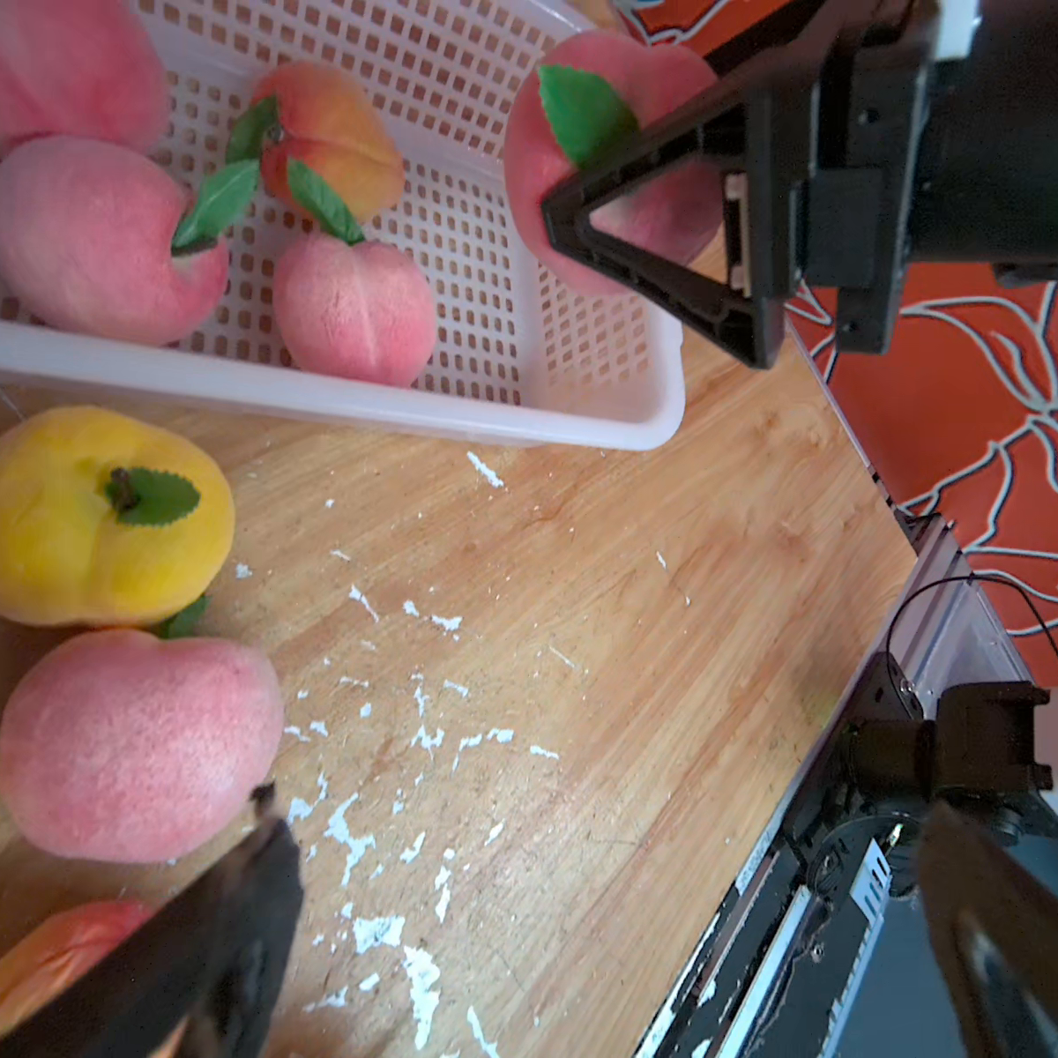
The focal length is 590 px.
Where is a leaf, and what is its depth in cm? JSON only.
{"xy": [590, 115], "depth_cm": 16.4}
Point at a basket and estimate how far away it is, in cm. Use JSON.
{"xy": [595, 380], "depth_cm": 35.1}
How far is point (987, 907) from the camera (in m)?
0.07
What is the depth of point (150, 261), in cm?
22.5
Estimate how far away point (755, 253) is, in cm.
14.7
